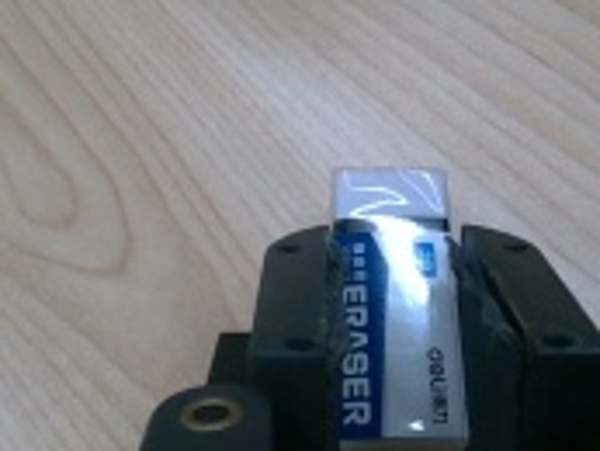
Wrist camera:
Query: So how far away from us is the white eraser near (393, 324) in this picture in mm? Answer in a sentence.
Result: It's about 86 mm away.
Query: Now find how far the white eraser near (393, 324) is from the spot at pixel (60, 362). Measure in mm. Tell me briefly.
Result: approx 58 mm
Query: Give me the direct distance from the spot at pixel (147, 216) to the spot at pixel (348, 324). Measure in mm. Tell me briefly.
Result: approx 56 mm
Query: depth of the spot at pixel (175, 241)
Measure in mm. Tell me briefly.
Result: Estimated at 127 mm.
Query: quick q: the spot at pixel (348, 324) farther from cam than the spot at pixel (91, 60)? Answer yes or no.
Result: no
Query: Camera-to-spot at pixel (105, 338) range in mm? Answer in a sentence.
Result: The depth is 119 mm.
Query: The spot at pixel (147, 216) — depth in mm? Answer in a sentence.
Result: It's 130 mm away.
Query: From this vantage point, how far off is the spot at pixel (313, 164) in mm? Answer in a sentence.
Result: It's roughly 134 mm from the lens.
